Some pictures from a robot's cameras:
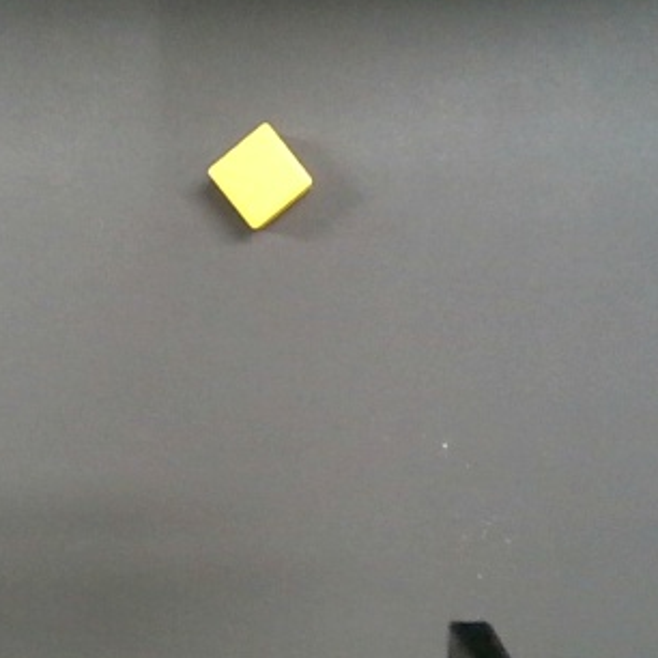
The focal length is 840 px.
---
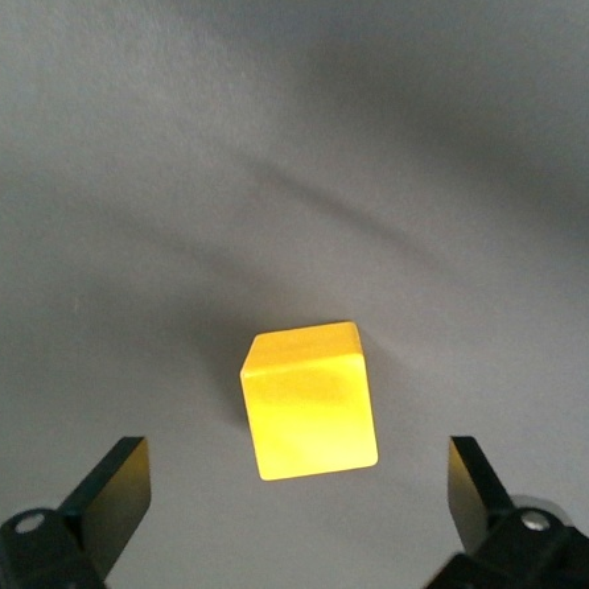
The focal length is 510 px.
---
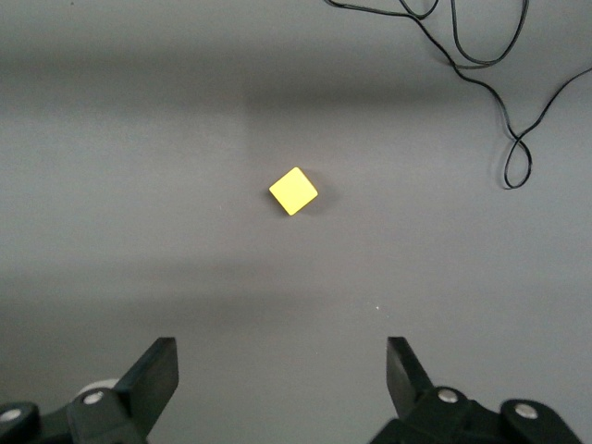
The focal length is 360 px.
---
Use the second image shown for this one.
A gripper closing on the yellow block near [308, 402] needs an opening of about 5.0 cm.
